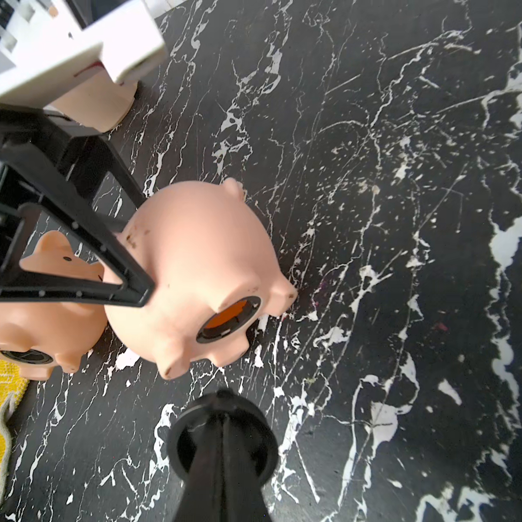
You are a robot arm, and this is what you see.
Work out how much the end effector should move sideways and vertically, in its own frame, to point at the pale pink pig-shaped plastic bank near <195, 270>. Go 1.6 cm left and 2.2 cm up.
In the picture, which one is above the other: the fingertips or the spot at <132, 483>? In the picture, the fingertips are above the spot at <132, 483>.
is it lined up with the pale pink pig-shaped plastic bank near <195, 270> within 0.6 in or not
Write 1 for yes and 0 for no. 0
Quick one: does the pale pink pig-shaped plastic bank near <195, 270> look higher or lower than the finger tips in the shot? The pale pink pig-shaped plastic bank near <195, 270> is higher in the shot.
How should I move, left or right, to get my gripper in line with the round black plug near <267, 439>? From what I can see, right.
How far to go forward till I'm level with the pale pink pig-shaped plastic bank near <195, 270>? Approx. 6.2 cm.
